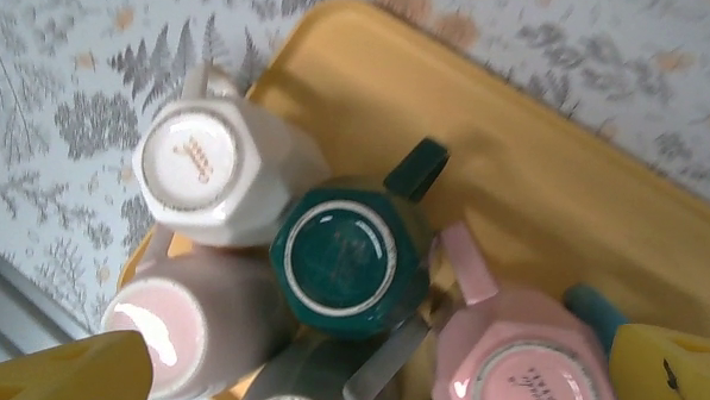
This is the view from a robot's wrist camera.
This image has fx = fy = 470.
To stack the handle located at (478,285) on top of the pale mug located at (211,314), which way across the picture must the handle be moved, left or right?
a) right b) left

b) left

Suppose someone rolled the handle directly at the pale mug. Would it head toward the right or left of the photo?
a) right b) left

b) left

